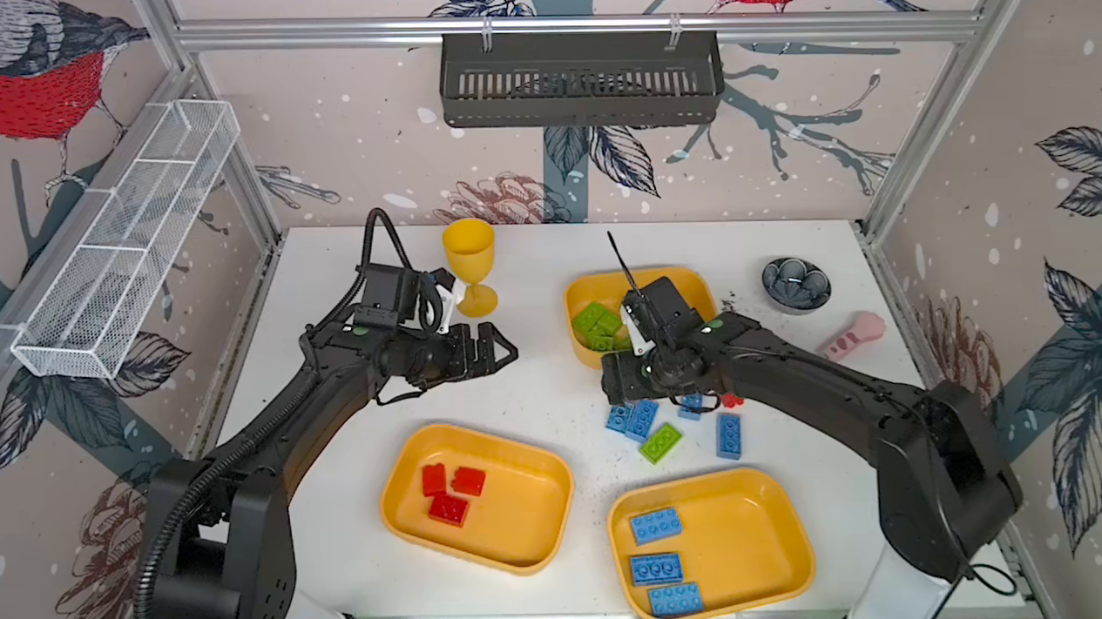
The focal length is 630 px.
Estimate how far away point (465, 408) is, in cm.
99.8
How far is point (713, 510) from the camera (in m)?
0.883
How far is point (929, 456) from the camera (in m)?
0.475
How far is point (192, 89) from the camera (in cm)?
99.4
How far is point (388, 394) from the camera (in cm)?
72.2
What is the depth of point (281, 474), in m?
0.476
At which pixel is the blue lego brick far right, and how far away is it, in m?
(728, 425), 0.946 m
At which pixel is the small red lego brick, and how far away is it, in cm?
(433, 477), 91.0 cm
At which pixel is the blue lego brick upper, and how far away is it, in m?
(668, 567), 0.814 m
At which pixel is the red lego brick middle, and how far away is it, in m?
(468, 481), 0.902 m
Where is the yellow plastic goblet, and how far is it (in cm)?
(471, 240), 103.5 cm
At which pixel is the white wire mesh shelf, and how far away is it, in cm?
(177, 165), 90.9 cm
